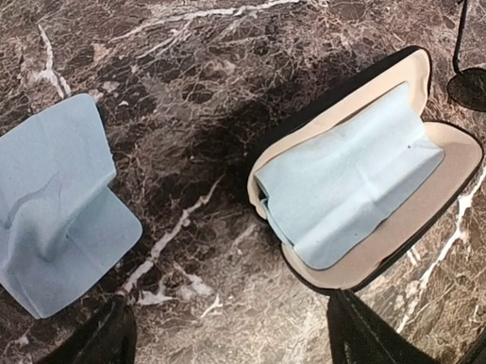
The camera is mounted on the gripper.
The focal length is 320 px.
end effector to the light-blue cloth at (x=330, y=189) axial (m): 0.095
lateral gap to the light-blue cloth at (x=330, y=189) (m; positive means right): 0.060
